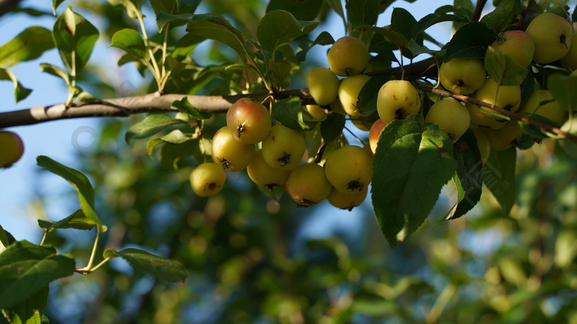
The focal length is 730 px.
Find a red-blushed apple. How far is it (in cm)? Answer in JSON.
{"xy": [550, 37], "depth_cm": 38.4}
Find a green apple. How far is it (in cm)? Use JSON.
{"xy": [494, 99], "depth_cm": 37.2}
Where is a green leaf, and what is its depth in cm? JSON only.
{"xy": [409, 174], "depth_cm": 35.9}
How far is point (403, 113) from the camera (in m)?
0.38
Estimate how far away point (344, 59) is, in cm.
41.9
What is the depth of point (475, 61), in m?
0.38
